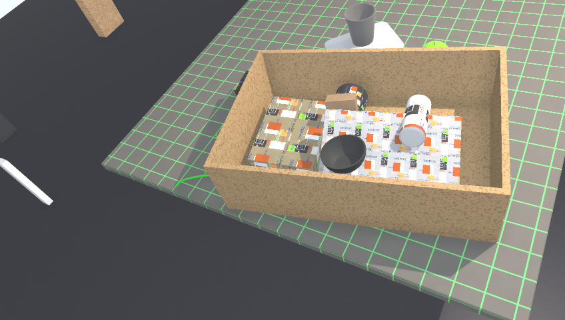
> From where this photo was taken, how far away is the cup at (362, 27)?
Close to 112.0 centimetres.
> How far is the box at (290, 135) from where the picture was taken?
It's 106.6 centimetres away.
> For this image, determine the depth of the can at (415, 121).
Roughly 89.4 centimetres.
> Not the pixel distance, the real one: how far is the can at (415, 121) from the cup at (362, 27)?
Best guess: 35.4 centimetres.
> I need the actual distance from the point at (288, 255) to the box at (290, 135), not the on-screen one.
Roughly 96.6 centimetres.
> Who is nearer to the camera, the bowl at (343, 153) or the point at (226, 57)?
The bowl at (343, 153) is closer.
